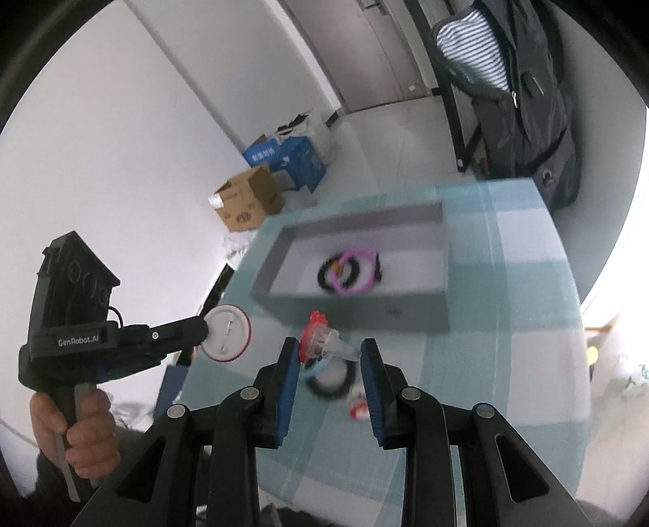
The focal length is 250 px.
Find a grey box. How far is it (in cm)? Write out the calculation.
Pixel: (409, 236)
Edges: (260, 268), (447, 267)
Size in pixels = sqrt((447 - 260)**2 + (268 - 267)**2) = 187 px
True size ~ 18.9 cm
Depth = focal length * true size / size in pixels = 250 * 18.9 / 187 = 25.3 cm
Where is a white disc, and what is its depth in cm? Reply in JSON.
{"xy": [228, 322], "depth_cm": 16.1}
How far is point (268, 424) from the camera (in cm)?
6.6
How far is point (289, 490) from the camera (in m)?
0.15
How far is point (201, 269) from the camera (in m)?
1.02
